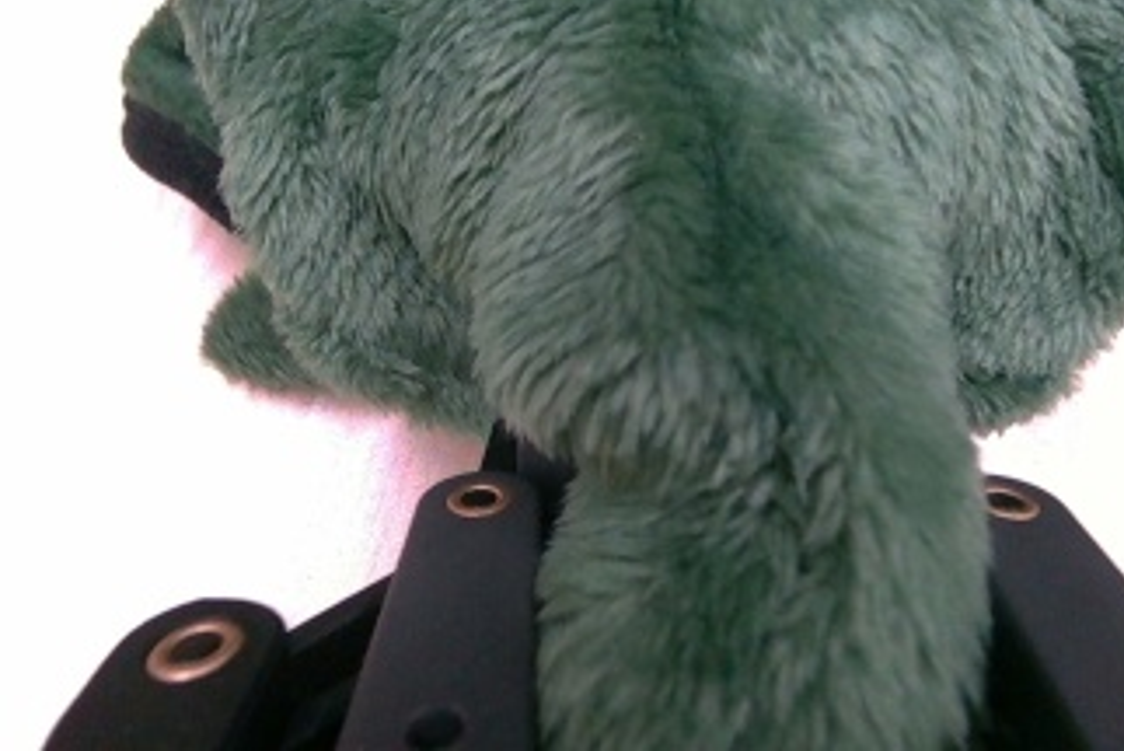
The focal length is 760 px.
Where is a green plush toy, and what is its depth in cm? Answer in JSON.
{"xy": [724, 190], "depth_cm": 7.3}
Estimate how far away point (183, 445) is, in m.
0.138
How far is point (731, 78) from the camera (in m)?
0.077
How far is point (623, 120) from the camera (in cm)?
7.5
